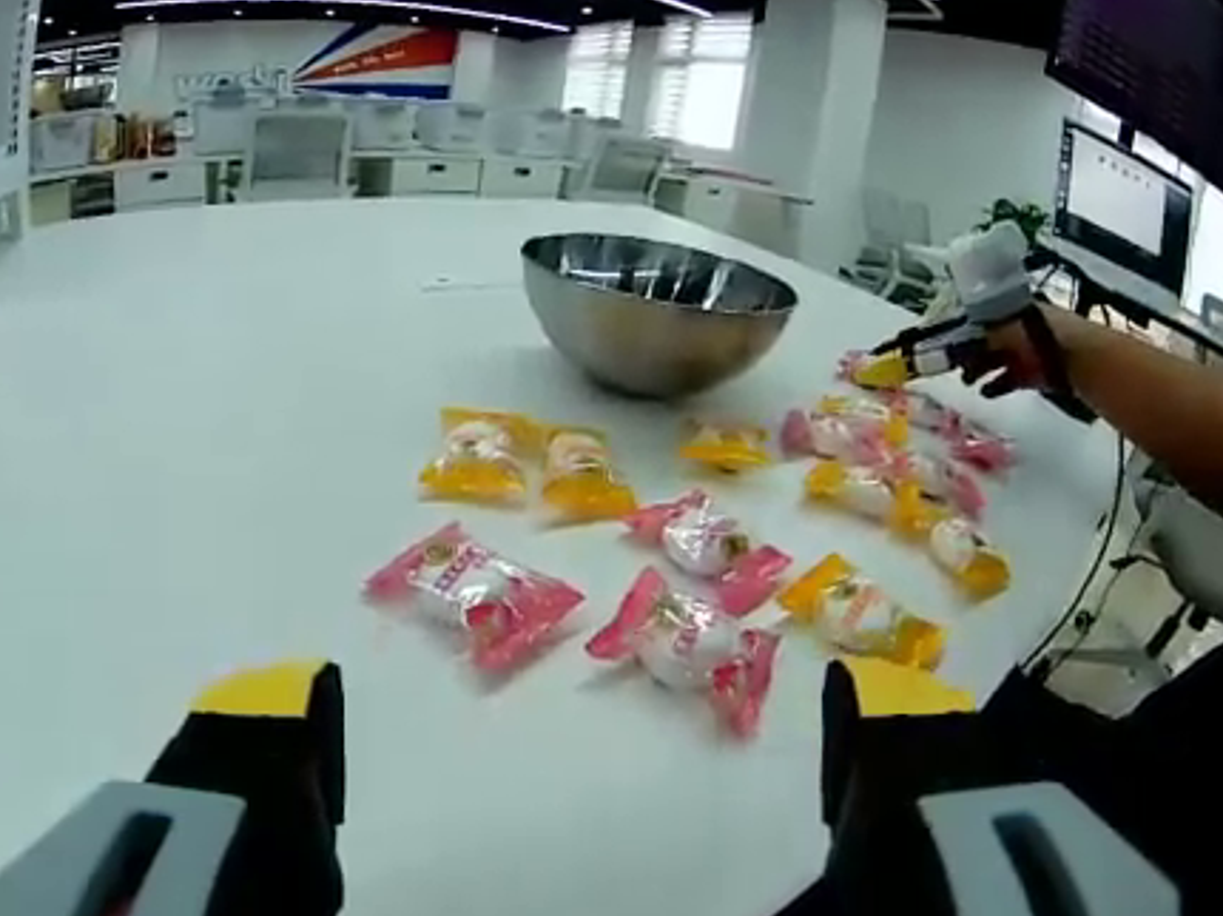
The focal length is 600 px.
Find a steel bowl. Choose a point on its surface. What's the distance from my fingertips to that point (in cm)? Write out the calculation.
Where the fingertips would meet: at (572, 614), depth ≈ 12.4 cm
Steel bowl: at (658, 317), depth ≈ 33.8 cm
Forward = object depth − fingertip depth = 33.8 − 12.4 = 21.4 cm
Right of the fingertips ≈ 4.5 cm
Down from the fingertips ≈ -8.8 cm
Total distance = √(forward² + right² + down²) = √(21.4² + 4.5² + (-8.8)²) = 23.6 cm
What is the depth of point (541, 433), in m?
0.336
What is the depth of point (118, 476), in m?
0.245
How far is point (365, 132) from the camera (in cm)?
217.8
